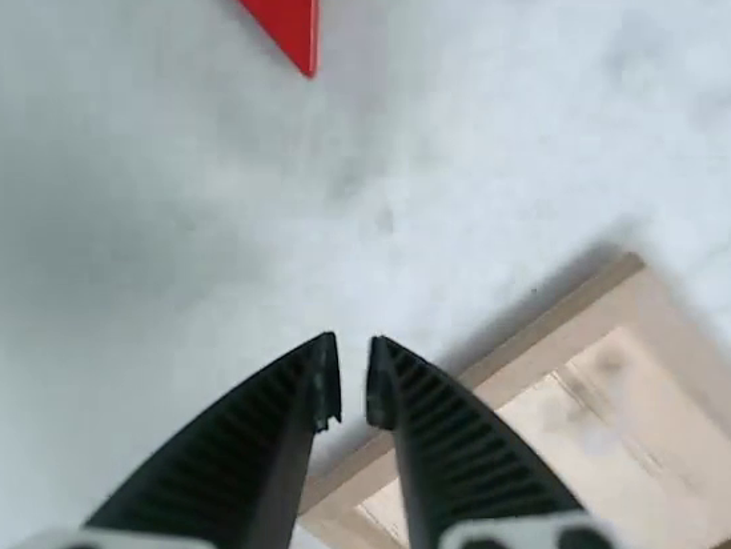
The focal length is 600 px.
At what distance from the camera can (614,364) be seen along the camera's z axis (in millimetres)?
162

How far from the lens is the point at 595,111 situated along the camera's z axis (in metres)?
0.13

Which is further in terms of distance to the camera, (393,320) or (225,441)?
(393,320)

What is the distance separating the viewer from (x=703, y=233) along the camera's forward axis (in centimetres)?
14.6

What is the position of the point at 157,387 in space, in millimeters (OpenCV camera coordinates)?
(-59, 32, 171)

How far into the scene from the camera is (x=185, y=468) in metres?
0.09

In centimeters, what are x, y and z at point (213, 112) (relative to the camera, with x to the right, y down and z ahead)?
(-3.4, -3.6, 13.7)

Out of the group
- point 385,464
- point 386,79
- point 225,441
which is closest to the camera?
point 225,441

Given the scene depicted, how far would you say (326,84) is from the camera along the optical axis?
0.13 metres

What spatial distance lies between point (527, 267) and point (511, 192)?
21 mm

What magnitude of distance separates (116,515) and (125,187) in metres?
0.09

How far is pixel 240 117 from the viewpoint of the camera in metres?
0.14

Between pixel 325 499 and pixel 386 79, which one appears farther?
pixel 325 499

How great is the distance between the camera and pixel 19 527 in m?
0.20

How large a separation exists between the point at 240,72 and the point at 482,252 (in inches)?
2.77

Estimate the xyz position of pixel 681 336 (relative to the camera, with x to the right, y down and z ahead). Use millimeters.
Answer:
(84, 17, 158)

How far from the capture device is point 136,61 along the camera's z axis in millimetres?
133

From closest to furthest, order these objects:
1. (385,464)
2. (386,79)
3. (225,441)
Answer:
(225,441), (386,79), (385,464)

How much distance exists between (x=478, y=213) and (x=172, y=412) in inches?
4.09

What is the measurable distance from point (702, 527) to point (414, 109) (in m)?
0.16

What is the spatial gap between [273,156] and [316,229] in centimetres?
2.0

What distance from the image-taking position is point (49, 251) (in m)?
0.15
